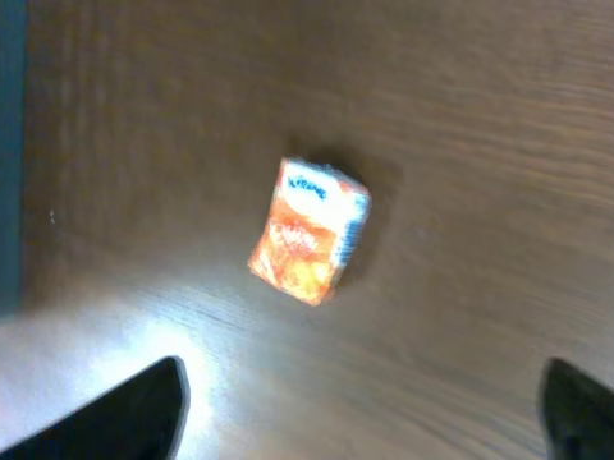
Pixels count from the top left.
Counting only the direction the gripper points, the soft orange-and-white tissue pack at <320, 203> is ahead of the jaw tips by 14.7 centimeters.
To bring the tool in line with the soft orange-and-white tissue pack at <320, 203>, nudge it left.
